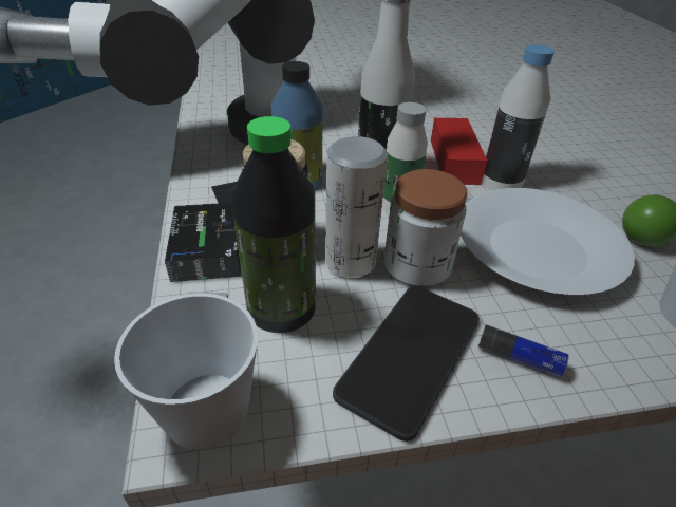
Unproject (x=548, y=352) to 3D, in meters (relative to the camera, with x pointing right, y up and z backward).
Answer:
(0.175, -0.082, -0.403)

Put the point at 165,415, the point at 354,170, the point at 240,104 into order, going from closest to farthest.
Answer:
the point at 165,415, the point at 354,170, the point at 240,104

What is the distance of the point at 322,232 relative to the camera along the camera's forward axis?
0.547 metres

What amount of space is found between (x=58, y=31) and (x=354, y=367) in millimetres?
469

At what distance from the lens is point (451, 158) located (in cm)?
60.8

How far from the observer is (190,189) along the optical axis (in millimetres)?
605

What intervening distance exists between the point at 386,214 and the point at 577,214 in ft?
0.721

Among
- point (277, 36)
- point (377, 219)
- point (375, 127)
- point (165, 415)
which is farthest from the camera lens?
point (277, 36)

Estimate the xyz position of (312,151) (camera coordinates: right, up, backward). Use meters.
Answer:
(-0.030, 0.119, -0.569)

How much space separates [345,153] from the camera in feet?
1.362

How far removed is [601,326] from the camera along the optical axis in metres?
0.453

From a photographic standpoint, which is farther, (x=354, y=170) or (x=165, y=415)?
(x=354, y=170)

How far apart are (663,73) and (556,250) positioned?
0.690 meters

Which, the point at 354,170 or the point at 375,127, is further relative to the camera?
the point at 375,127

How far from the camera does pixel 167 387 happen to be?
14.71 inches

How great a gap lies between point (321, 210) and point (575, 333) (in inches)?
11.77

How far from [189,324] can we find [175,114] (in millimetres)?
2421

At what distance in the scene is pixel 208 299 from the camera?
35.7 centimetres

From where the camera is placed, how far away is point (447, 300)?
1.515ft

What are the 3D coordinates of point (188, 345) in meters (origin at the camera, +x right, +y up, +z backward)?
(-0.116, -0.072, -0.376)

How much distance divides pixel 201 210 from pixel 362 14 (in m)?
0.907

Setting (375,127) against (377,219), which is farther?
(375,127)

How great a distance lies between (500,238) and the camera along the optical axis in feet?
1.781
